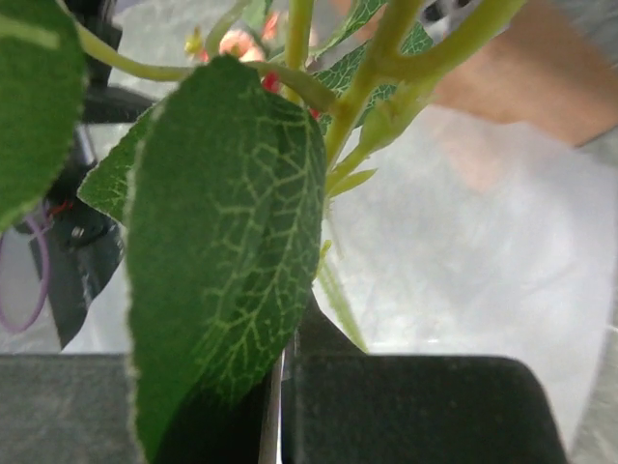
<question>the depth at the surface at x=469, y=275 in cm? A rough figure will do. Don't use digits.</question>
<answer>forty-six centimetres</answer>
<question>which is deeper the surface at x=86, y=285 or the surface at x=515, y=229</question>
<answer>the surface at x=86, y=285</answer>
<question>The surface at x=384, y=340 — depth in cm? A rough figure will do. Don't use digits.</question>
<answer>forty-six centimetres</answer>
